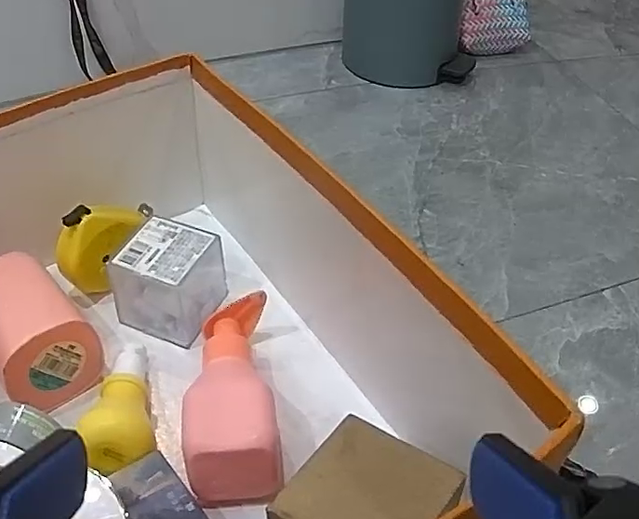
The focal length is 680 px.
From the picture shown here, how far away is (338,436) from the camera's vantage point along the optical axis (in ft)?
0.94

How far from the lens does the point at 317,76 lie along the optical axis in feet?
4.58

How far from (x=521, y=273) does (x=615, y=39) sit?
97.7cm

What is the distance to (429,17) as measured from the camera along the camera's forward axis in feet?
4.21

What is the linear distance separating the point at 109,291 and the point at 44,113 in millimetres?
111

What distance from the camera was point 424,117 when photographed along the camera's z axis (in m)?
1.29

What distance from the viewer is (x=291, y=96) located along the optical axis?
1.34 metres

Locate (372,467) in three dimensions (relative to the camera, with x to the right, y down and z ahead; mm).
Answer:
(22, 84, 274)

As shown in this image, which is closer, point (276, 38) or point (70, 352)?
point (70, 352)

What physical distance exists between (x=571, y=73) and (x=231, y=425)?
4.614 feet

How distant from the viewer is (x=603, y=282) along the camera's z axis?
99.0cm

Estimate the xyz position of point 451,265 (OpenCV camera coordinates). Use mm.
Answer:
(192, 8, 1008)

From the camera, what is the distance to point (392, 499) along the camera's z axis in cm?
26.3

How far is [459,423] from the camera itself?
11.07 inches

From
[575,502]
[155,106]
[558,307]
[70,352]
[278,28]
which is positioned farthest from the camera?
[278,28]

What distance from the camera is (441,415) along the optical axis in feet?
0.96

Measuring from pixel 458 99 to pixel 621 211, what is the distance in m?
0.41

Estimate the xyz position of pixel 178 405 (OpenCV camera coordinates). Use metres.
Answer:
(-0.071, 0.073, 0.344)

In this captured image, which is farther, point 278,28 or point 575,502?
point 278,28

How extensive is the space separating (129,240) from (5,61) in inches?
43.90

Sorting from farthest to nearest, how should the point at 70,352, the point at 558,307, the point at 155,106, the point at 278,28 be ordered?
the point at 278,28, the point at 558,307, the point at 155,106, the point at 70,352

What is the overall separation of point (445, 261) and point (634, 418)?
0.35 metres
